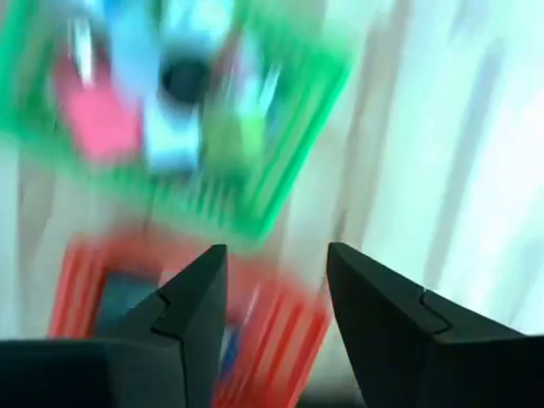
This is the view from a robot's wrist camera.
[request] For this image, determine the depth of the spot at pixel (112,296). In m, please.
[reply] 0.234 m.
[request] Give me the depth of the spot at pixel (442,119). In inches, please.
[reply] 10.9 in.
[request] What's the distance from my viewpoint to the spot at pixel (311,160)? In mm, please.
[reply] 270 mm.
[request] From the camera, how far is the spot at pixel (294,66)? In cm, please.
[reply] 22.6 cm.
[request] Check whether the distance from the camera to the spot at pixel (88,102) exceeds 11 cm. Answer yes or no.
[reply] Yes.
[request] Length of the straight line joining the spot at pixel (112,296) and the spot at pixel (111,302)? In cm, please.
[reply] 0.4 cm.
